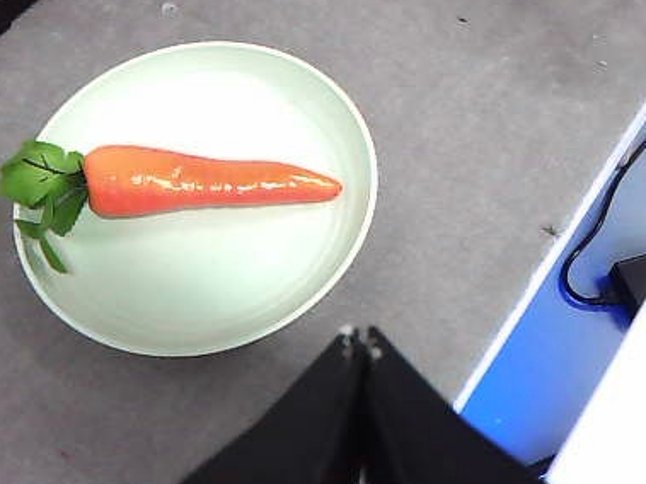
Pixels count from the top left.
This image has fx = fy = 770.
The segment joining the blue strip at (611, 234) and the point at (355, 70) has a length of 82.7 centimeters.
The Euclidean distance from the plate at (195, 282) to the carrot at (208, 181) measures 5.6 centimeters.
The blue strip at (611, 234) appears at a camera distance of 119.2 centimeters.
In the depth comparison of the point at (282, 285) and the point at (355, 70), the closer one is the point at (282, 285).
